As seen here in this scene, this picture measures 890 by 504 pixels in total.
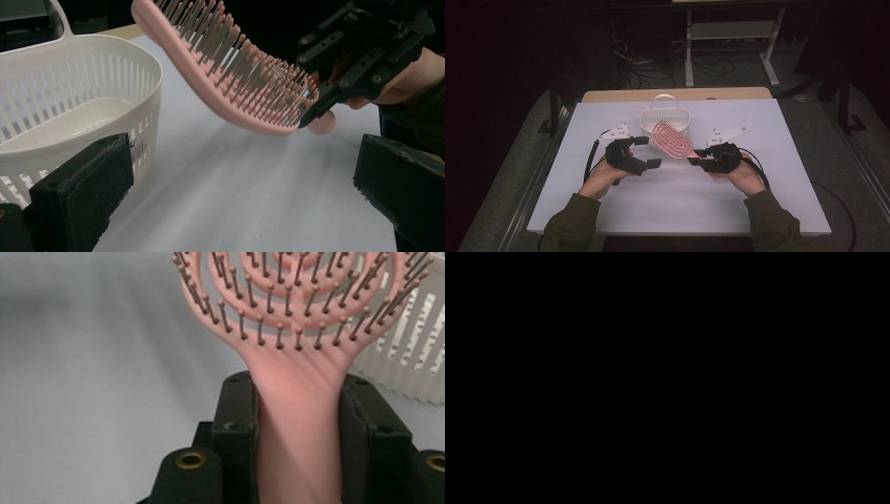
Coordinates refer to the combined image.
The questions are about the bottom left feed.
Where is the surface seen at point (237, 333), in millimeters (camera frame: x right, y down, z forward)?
(4, -11, 92)

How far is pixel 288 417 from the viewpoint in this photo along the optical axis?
0.087 metres

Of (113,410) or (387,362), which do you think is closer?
(387,362)

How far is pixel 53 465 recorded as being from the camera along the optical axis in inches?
8.78

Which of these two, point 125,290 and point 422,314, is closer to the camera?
point 422,314

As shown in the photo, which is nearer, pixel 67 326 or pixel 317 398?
pixel 317 398

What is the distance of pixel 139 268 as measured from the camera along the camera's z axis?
0.336 metres

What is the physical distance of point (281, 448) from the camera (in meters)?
0.086

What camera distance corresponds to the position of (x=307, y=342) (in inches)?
3.51

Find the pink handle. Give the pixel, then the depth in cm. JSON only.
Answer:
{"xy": [298, 451], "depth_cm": 8.5}

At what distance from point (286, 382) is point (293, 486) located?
0.078 ft

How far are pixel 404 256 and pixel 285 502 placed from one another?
0.064 metres

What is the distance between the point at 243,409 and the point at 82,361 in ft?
0.710

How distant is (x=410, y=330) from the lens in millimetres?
179

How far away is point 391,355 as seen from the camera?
0.200 m

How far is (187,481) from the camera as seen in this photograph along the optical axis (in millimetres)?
65

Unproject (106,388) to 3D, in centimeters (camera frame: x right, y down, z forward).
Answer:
(-7.5, 0.7, 25.4)

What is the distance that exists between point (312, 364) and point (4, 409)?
231 millimetres
